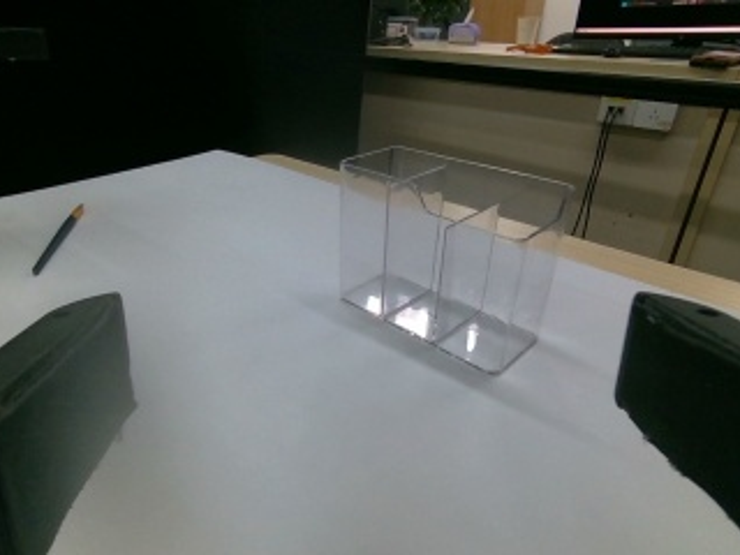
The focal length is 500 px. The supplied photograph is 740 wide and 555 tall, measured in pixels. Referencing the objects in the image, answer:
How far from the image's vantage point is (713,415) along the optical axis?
0.252ft

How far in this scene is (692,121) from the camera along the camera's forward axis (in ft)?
4.197

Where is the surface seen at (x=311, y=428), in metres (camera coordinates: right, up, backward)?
(-0.031, -0.078, -0.257)

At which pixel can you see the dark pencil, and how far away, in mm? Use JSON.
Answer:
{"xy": [56, 239], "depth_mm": 426}

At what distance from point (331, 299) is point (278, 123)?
96.6 cm

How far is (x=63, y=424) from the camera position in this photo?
2.47 inches

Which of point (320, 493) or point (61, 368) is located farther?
point (320, 493)

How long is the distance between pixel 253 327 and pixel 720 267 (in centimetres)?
143.0

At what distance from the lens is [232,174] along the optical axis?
2.025ft

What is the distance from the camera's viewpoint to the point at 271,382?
0.285m

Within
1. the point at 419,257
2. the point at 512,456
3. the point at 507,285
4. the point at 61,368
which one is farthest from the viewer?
the point at 419,257

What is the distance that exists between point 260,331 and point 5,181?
76.5 cm

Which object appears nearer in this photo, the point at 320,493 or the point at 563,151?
the point at 320,493

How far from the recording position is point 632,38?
5.175ft

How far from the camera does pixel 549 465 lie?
24.6cm

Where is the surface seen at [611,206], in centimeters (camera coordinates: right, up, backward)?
(67.0, 19.7, -146.3)

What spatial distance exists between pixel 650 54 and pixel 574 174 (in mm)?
354

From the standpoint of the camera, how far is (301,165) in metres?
0.736
